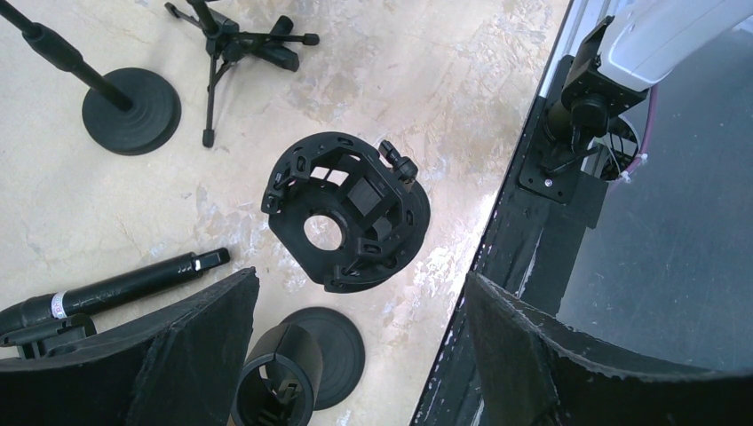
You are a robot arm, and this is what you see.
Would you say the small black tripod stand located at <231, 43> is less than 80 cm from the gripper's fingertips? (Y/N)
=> Y.
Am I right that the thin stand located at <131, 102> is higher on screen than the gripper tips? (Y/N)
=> Y.
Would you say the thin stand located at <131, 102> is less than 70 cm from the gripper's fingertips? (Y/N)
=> Y.
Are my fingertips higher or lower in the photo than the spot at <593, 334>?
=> Higher.
